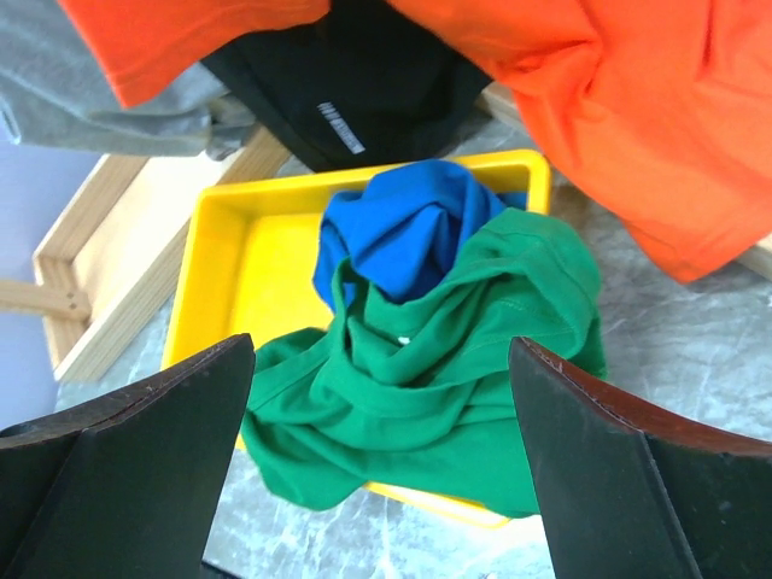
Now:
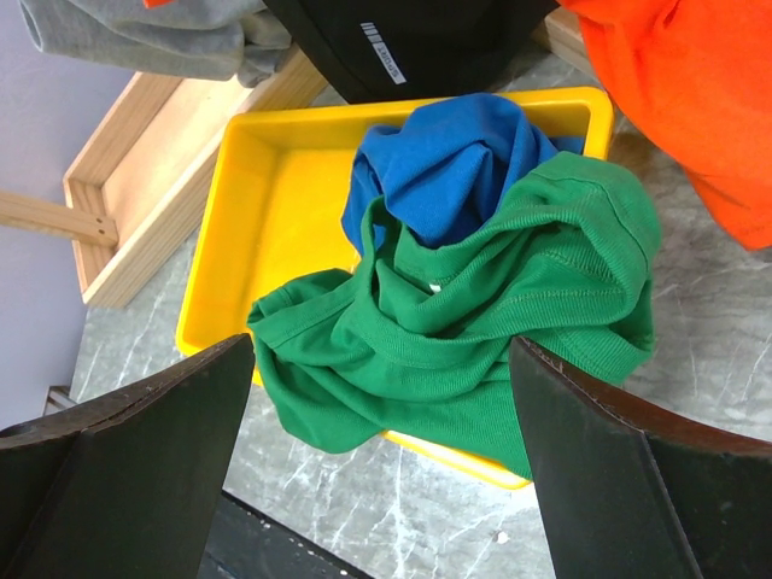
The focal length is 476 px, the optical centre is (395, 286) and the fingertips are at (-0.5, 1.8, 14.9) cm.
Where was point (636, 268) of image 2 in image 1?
[581, 309]
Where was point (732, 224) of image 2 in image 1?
[664, 262]
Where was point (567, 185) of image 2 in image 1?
[513, 238]
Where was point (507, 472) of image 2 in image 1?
[488, 512]
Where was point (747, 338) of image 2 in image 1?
[691, 363]
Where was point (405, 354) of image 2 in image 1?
[381, 405]
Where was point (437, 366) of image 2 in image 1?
[412, 414]
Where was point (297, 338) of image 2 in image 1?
[276, 398]
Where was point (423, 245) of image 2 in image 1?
[390, 301]
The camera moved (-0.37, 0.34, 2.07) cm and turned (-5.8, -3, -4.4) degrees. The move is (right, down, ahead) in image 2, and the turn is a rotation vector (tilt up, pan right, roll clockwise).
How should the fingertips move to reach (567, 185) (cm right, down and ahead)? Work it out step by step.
Match in image 1: (513, 238)
Lens distortion: small
With the camera's turn undone = (513, 238) rotated by (5.8, 3, 4.4) degrees = (547, 198)
Parallax in x = 547 - 567 = -20 px
Pixels from centre = 547 - 395 = 152 px
Depth = (focal length * move right - pixels from centre * move ahead) / parallax = (476 * (-0.37) - 152 * 2.07) / (-20) = (-176.12 - 314.64) / (-20) = -490.76 / (-20) = 24.5 cm
Right of the camera = (x - centre x) * depth / focal length = (567 - 395) * 24.5 / 476 = 8.9 cm
Down from the camera = (y - centre y) * depth / focal length = (185 - 286) * 24.5 / 476 = -5.2 cm
Offset = (right, down, depth) - fingertips = (8.9, -5.2, 24.5) - (-0.5, 1.8, 14.9) = (9.4, -7.0, 9.6) cm
Would the fingertips close on that exact spot? no
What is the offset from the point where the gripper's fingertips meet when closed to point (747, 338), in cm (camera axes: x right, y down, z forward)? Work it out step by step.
Match in image 1: (691, 363)
Lens distortion: small
With the camera's turn undone = (691, 363) rotated by (5.8, 3, 4.4) degrees = (717, 340)
Parallax in x = 717 - 747 = -30 px
Pixels from centre = 717 - 395 = 322 px
Depth = (focal length * move right - pixels from centre * move ahead) / parallax = (476 * (-0.37) - 322 * 2.07) / (-30) = (-176.12 - 666.54) / (-30) = -842.66 / (-30) = 28.1 cm
Right of the camera: about 21.1 cm
Down from the camera: about 3.1 cm
Offset = (right, down, depth) - fingertips = (21.1, 3.1, 28.1) - (-0.5, 1.8, 14.9) = (21.6, 1.3, 13.2) cm
Would the fingertips close on that exact spot? no
